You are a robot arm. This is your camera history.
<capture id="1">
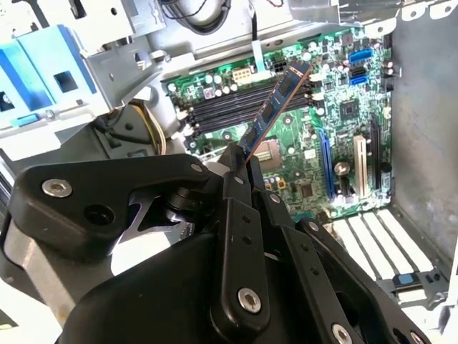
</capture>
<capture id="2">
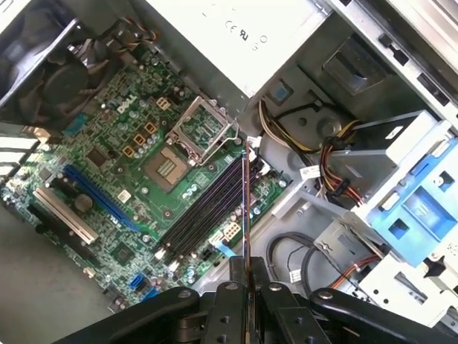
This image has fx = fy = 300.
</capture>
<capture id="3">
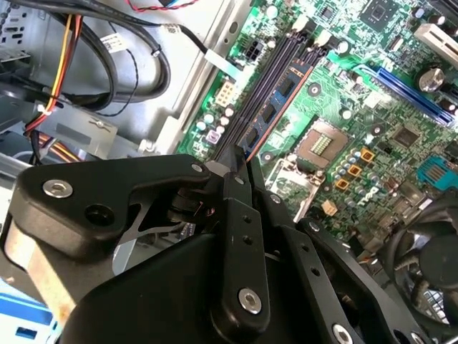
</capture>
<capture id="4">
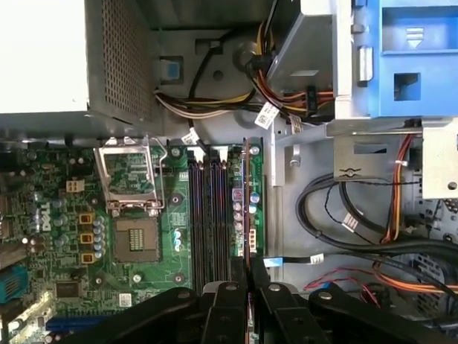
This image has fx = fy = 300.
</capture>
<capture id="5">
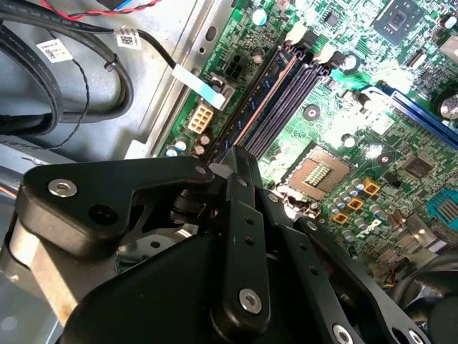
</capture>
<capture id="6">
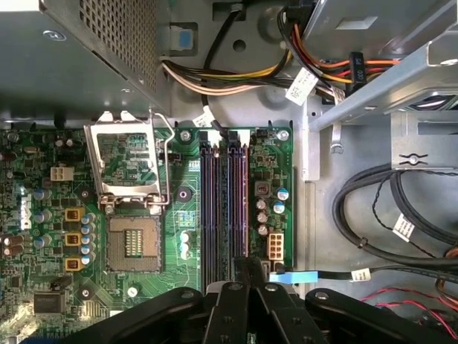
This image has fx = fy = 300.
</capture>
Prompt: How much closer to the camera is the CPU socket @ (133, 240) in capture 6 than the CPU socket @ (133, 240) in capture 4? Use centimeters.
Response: 5.1 cm

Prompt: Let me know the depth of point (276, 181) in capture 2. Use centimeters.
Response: 34.5 cm

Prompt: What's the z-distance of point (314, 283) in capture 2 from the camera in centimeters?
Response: 36.0 cm

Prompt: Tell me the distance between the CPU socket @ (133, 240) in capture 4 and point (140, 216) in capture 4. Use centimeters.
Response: 2.3 cm

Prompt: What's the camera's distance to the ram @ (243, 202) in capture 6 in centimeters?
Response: 21.0 cm

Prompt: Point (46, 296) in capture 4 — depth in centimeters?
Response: 27.2 cm

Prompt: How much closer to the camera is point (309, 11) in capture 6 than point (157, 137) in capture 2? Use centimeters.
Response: 18.0 cm

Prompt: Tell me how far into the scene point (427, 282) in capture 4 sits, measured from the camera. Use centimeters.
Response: 21.0 cm

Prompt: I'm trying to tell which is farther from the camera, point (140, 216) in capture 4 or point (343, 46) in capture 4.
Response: point (140, 216) in capture 4

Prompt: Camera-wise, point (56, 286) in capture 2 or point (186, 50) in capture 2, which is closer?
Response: point (186, 50) in capture 2

